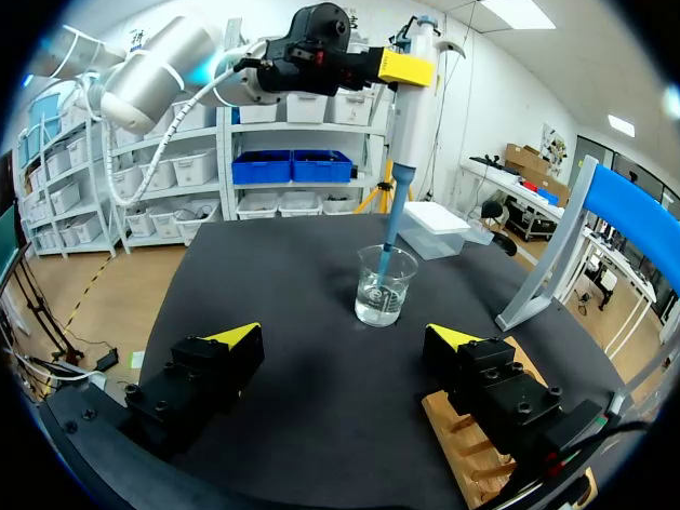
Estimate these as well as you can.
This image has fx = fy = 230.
distance from camera to the surface at [493, 361] (centimetres)? Round it.

7 cm

Is the surface at [357, 199] out past 500 cm from the camera?

No

Of the two, the surface at [199, 107] and the surface at [521, 162], which one is farther back?

The surface at [521, 162]

Find which of the surface at [329, 250] and the surface at [386, 350] lies farther from the camera.

The surface at [329, 250]

Please estimate how far the surface at [329, 250] lies from the surface at [521, 162]. I need it in centimetres. Round it.

322 cm

How far into the scene is the surface at [254, 157], counting from the camera (centimetres)? Round it.

176 cm

Distance of the surface at [357, 199] relative to the surface at [199, 107] (centimetres)? Round it.

162 cm

